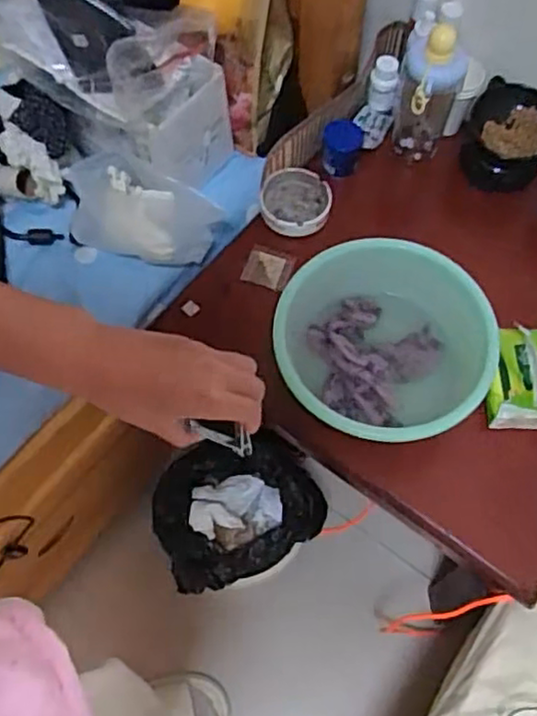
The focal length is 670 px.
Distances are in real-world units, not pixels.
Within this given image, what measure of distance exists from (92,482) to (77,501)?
0.117 feet

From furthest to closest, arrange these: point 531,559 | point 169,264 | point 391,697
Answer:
point 391,697 > point 169,264 > point 531,559

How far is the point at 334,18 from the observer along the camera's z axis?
91.3 cm

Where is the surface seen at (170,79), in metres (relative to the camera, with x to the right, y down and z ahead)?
(-0.123, -0.356, 0.900)

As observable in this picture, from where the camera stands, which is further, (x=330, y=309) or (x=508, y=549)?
(x=330, y=309)

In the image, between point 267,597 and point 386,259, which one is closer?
point 386,259

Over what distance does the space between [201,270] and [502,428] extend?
1.512ft

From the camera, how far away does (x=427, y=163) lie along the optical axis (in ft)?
3.296

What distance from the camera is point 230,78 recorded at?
3.112 ft

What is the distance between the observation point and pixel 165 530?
3.319 feet

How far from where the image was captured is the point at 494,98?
0.961 m

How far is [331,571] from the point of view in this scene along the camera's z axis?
1192mm

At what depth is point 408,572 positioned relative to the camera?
3.791 feet

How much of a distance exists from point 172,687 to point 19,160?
2.709ft

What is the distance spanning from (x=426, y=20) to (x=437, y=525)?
25.61 inches

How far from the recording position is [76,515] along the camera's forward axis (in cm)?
107.8

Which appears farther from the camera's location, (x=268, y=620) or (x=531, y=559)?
(x=268, y=620)

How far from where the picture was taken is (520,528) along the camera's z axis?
0.776m

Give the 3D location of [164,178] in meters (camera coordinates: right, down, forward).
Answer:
(-0.137, -0.238, 0.923)

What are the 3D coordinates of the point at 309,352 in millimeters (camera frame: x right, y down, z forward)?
(53, -6, 854)

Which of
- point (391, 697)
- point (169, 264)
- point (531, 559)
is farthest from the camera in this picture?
point (391, 697)

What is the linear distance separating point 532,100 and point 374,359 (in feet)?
1.460

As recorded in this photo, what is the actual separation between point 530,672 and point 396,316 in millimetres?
459
